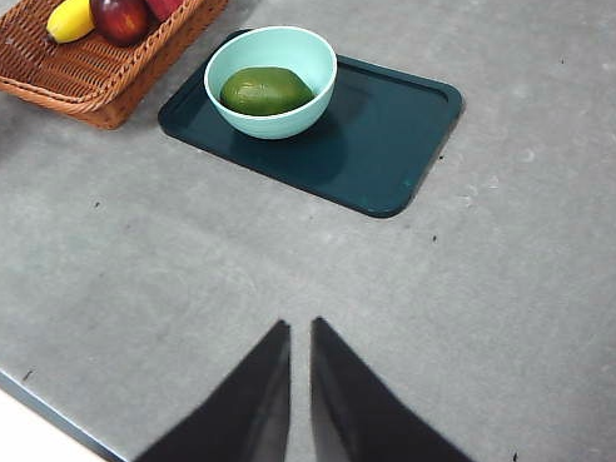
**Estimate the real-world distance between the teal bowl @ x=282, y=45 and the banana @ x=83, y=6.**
9.3 in.

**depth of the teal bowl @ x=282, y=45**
20.8 in.

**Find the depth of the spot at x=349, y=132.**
20.6 in.

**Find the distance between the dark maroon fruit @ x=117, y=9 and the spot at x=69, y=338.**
13.3 in.

